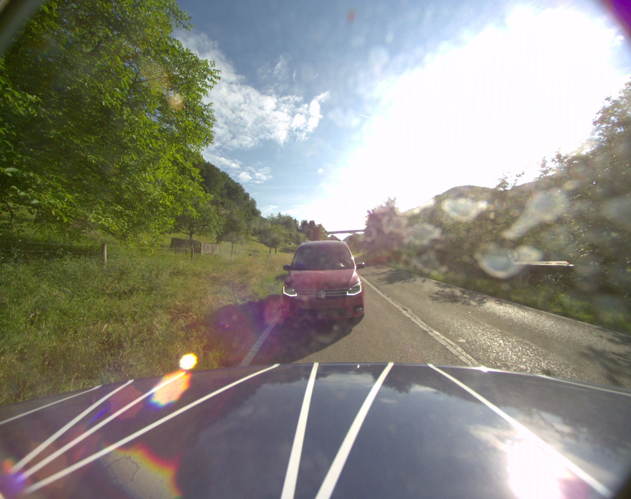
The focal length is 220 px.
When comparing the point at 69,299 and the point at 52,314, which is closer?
the point at 52,314

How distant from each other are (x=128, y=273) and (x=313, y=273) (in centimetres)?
504

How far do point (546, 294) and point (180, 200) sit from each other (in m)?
13.5

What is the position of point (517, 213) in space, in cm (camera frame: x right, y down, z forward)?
(1489, -282, 1640)

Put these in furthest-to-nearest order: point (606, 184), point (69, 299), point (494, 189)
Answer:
point (494, 189) > point (606, 184) > point (69, 299)

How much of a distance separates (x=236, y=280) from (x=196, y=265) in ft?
6.51

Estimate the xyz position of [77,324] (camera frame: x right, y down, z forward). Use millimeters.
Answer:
(-3816, 1153, 3533)

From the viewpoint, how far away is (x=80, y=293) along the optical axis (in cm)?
470

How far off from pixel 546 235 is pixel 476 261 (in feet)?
8.65

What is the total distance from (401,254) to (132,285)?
76.1 ft

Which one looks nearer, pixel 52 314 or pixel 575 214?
pixel 52 314

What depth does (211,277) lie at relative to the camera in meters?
8.74

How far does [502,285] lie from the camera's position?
882cm

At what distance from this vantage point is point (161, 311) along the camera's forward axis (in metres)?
4.77

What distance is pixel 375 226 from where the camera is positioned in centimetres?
3123

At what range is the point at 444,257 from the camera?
1447 cm

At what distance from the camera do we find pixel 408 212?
3190cm

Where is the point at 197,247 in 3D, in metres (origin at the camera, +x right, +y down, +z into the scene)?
(-8.26, -0.28, 15.31)

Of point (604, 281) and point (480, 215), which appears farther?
point (480, 215)

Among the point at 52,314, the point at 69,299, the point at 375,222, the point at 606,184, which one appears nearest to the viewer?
the point at 52,314

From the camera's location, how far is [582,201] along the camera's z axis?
545cm

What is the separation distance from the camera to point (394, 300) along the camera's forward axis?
691 cm

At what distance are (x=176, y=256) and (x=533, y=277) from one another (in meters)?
16.4
